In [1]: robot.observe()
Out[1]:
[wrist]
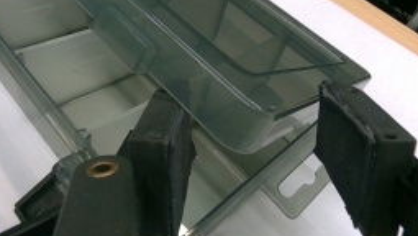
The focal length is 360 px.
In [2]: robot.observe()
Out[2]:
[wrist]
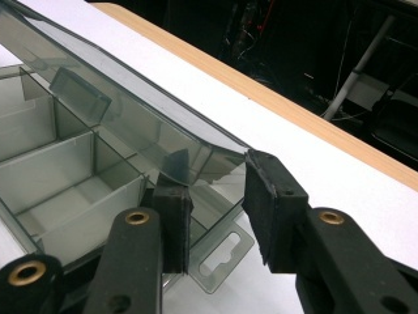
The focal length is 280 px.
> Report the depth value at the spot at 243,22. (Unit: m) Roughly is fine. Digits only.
1.68
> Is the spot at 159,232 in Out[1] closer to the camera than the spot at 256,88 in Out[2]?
Yes
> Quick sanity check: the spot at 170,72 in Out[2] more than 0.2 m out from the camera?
Yes
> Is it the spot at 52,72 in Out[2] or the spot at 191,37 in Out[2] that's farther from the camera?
spot at 191,37 in Out[2]
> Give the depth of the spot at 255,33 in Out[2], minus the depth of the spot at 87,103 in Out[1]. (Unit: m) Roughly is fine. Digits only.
1.60
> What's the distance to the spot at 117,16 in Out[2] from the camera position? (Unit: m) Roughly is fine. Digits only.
0.51
